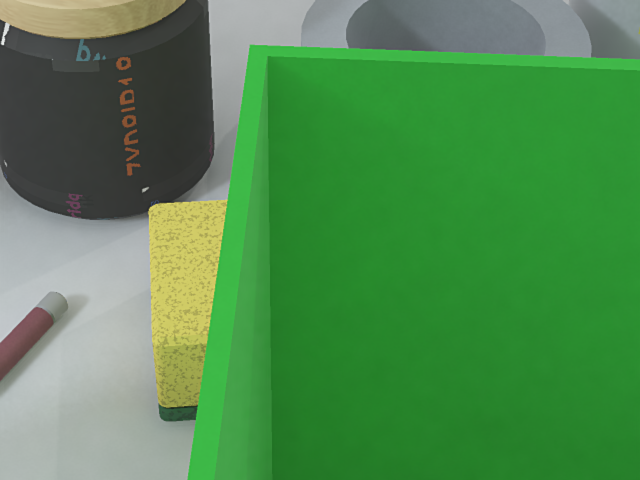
the point at (x=561, y=116) depth estimate:
29.9 cm
the point at (x=8, y=215) depth estimate:
50.8 cm
the point at (x=466, y=265) depth estimate:
33.0 cm
the point at (x=64, y=382) depth estimate:
44.7 cm
the point at (x=506, y=372) depth estimate:
35.5 cm
the point at (x=602, y=399) depth estimate:
36.1 cm
